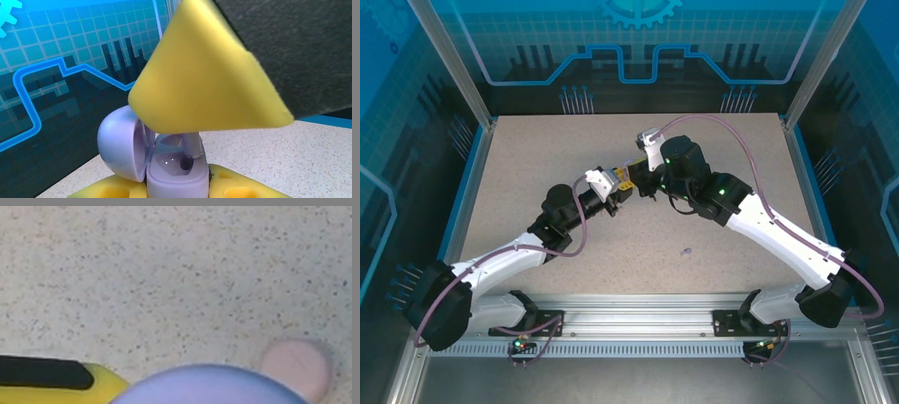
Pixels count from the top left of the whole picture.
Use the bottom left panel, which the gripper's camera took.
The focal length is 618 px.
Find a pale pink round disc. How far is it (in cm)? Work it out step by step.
Position in the image: (299, 365)
Edges: (269, 345), (328, 384)
Size in pixels = √((328 - 269)² + (384 - 345)²) = 71 px
Physical size ≈ 4.8 cm
Depth = focal length · physical size / size in pixels = 618 · 4.8 / 71 = 41.8 cm
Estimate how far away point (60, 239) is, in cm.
56.7
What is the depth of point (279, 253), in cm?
50.7
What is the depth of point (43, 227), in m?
0.58
